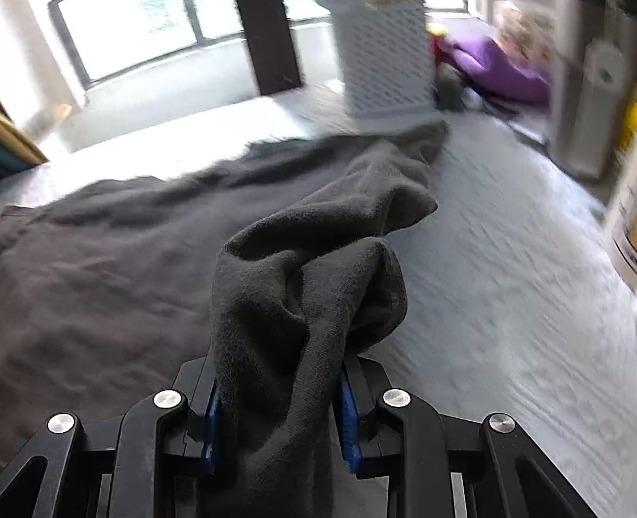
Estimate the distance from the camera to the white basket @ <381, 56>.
roughly 0.284 m
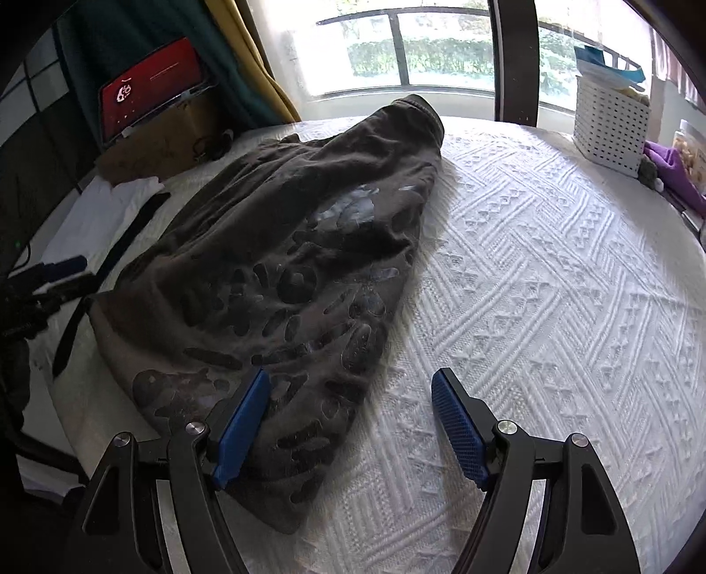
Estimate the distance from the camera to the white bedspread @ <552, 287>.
roughly 0.130 m
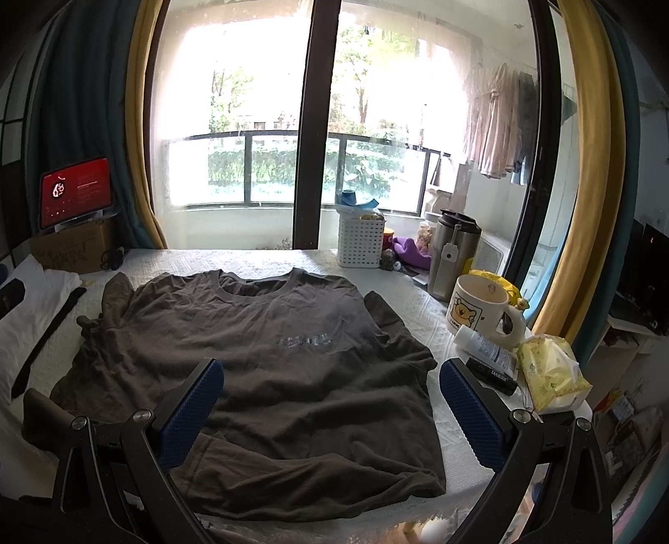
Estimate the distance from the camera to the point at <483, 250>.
roughly 2.044 m
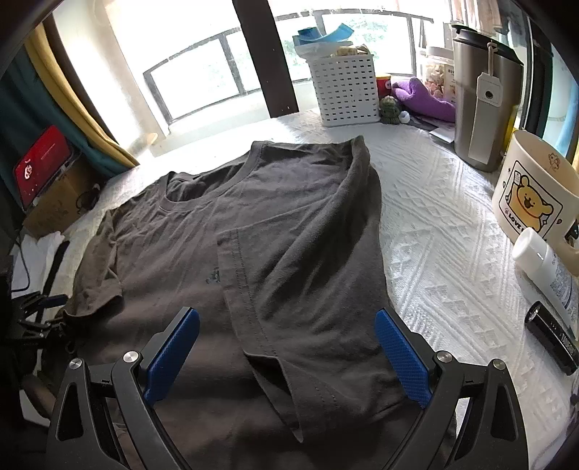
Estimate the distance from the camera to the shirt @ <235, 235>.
roughly 0.199 m
